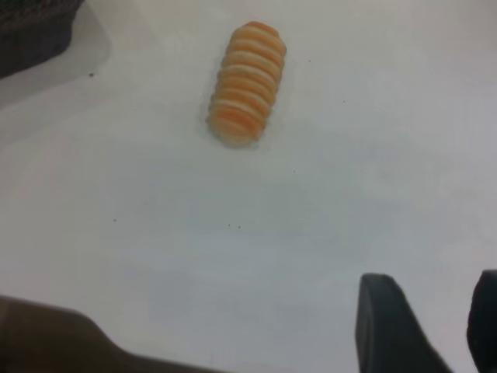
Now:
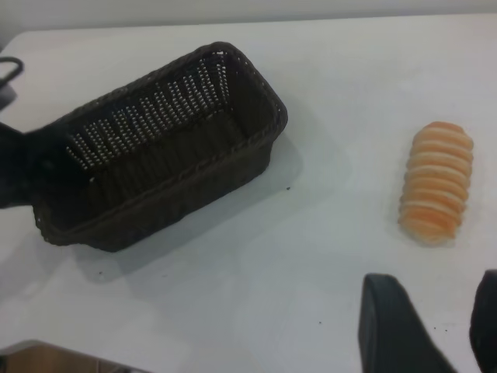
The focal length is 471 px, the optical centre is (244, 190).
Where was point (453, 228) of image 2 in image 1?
[258, 130]
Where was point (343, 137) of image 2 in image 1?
[160, 25]
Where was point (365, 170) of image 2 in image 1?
[179, 64]
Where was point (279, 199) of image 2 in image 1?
[80, 86]
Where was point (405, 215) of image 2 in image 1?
[214, 114]
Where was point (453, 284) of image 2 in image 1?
[251, 185]
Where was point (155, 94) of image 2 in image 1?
out of view
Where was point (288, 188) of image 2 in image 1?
[91, 74]
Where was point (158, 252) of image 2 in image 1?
out of view
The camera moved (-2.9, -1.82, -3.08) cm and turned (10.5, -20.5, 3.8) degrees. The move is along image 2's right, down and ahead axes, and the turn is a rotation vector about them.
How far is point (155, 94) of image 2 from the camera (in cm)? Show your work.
Match in image 1: out of view, so can't triangulate
Estimated depth ~ 59.2 cm
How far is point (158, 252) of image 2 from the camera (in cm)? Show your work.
Match in image 1: out of view, so can't triangulate
Estimated depth ~ 57.0 cm
